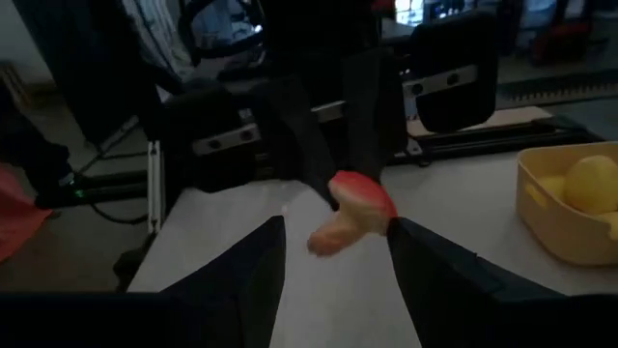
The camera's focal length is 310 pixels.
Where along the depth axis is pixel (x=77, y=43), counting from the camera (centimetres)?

293.2cm

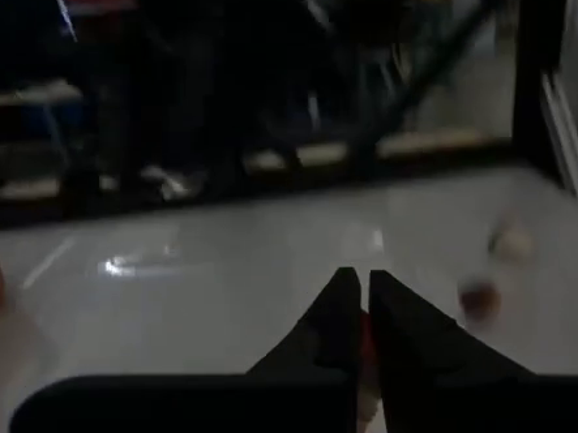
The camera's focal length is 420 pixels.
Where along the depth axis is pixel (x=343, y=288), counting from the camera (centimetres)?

9.1cm

